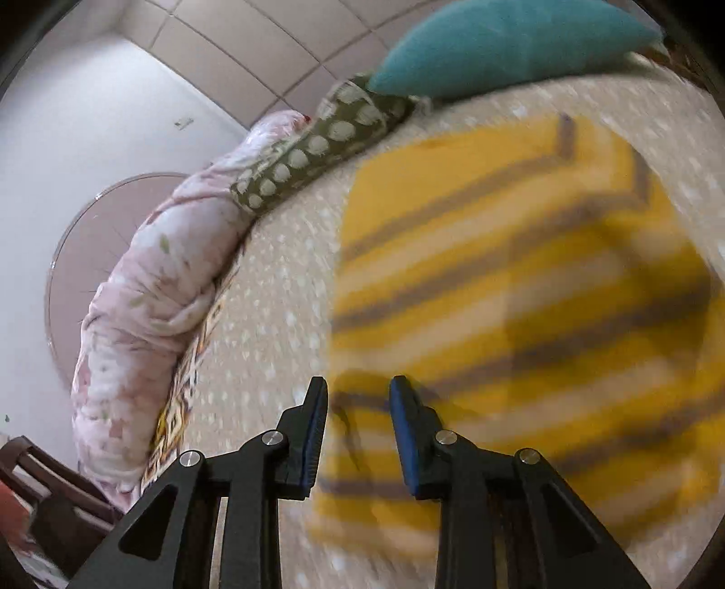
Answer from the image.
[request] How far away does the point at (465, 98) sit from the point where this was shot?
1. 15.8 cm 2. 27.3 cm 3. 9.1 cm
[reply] 2.
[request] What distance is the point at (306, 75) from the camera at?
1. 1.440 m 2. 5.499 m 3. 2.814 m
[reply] 1.
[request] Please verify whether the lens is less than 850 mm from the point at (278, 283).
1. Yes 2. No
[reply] 1.
